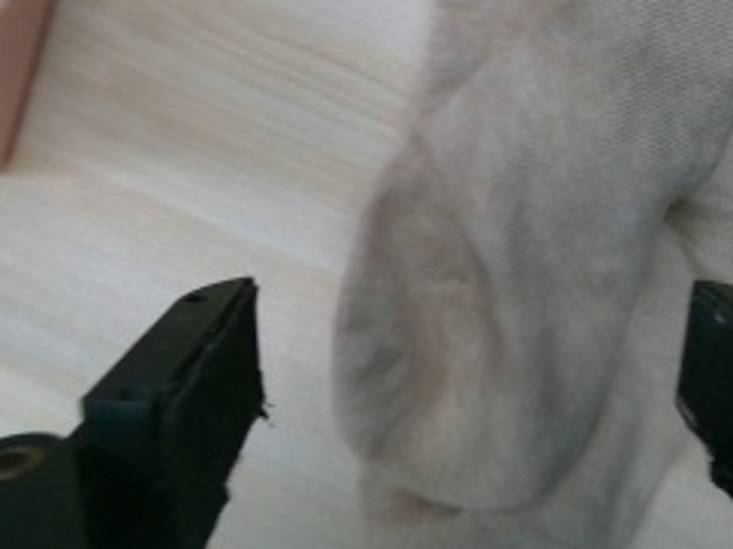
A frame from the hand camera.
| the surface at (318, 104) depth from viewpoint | 161 mm. |
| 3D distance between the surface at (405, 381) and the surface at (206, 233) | 63 mm. |
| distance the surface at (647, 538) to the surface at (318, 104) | 132 mm. |
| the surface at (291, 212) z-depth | 165 mm. |
